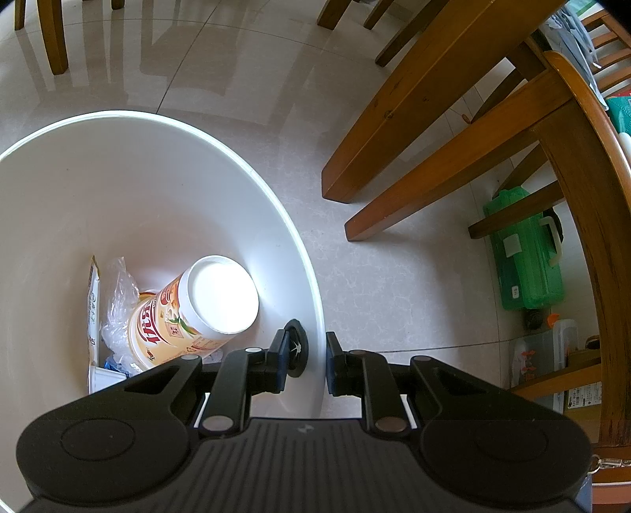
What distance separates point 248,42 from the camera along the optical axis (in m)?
0.57

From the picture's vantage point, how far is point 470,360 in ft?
1.75

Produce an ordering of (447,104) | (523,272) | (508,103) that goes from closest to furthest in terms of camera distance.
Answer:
(508,103) < (447,104) < (523,272)

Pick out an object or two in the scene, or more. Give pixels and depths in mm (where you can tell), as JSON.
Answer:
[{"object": "white bin", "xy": [252, 174]}, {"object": "printed paper cup", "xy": [193, 312], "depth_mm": 161}, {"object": "green plastic case", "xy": [527, 253], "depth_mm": 576}]

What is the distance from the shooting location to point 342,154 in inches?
16.64

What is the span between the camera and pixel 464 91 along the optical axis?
0.807 feet

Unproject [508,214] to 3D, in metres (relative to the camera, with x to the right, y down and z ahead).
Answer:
(0.445, -0.124, 0.519)

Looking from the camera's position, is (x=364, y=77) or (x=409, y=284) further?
(x=364, y=77)

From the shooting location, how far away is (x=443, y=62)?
0.697 ft

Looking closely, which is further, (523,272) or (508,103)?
(523,272)

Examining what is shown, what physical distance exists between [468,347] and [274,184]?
1.682ft

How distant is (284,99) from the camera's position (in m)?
0.54

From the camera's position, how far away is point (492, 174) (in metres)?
0.79

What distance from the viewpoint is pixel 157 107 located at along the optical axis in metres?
0.43

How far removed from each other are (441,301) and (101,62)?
0.92 meters

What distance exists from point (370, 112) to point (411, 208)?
0.14 m

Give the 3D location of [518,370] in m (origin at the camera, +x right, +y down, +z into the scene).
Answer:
(0.532, 0.251, 0.553)

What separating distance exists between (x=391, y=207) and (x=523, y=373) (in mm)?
566
